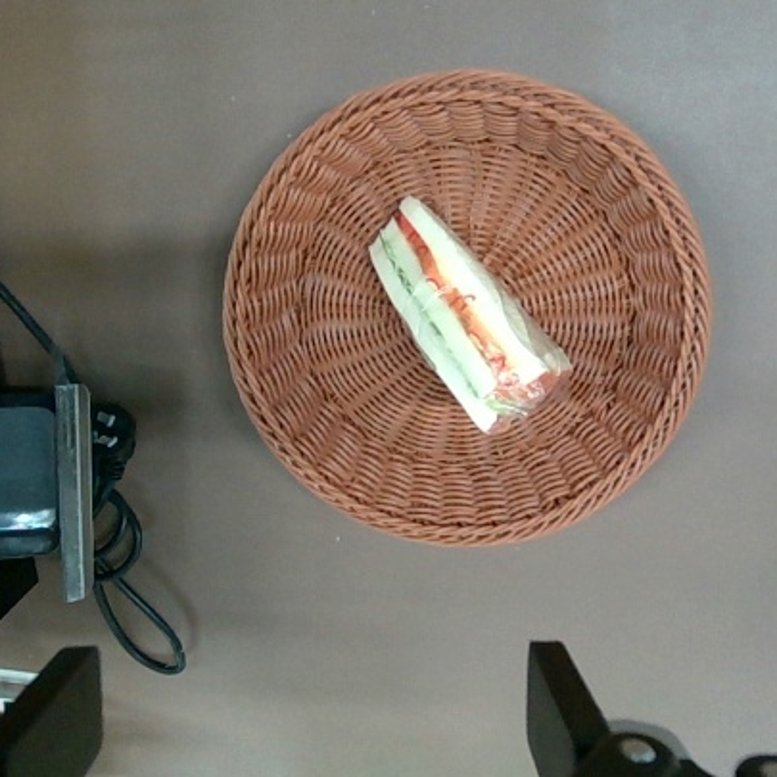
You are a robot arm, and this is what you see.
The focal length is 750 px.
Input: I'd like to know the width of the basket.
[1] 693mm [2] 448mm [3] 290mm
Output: 3
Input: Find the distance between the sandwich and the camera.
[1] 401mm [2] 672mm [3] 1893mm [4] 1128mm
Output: 1
